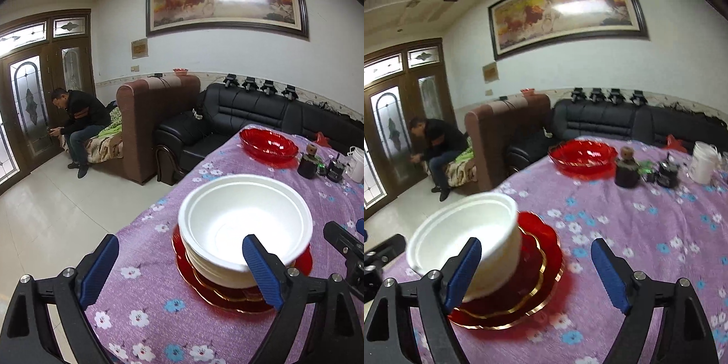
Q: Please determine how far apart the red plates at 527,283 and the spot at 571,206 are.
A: Approximately 18.9 cm
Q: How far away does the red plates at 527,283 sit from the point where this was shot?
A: Approximately 19.3 cm
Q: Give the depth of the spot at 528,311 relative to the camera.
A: Approximately 14.0 cm
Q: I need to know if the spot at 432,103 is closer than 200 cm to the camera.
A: No
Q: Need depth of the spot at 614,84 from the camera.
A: Approximately 138.4 cm
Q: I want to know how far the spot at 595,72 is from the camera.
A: Approximately 141.2 cm
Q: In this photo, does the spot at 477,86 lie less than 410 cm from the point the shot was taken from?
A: Yes
